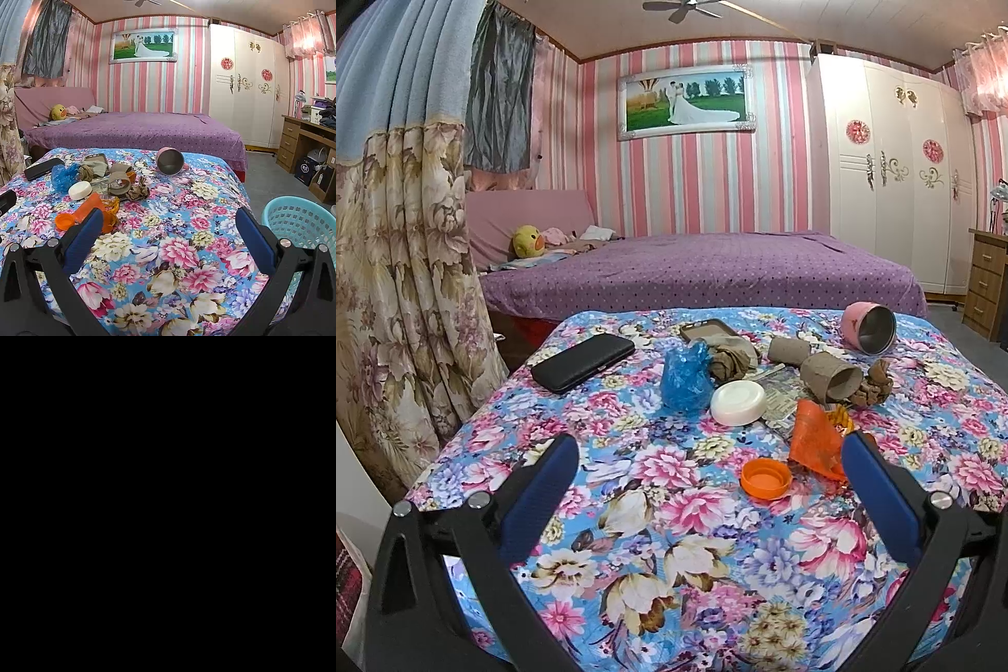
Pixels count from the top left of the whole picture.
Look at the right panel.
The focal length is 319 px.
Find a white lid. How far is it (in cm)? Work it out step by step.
Position in the image: (738, 403)
Edges: (710, 408), (766, 399)
Span in pixels = √((766 - 710)² + (408 - 399)²) = 57 px
Physical span ≈ 5.9 cm
Distance from the camera = focal length · physical span / span in pixels = 319 · 5.9 / 57 = 33.0 cm
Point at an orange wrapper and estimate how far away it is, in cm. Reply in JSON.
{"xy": [814, 439], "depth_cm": 25.3}
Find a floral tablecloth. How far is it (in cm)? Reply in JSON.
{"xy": [655, 517], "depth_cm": 21.4}
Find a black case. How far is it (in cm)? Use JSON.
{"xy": [580, 362], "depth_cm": 42.3}
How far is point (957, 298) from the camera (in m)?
2.296
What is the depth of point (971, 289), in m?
1.775
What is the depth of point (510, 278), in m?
1.272
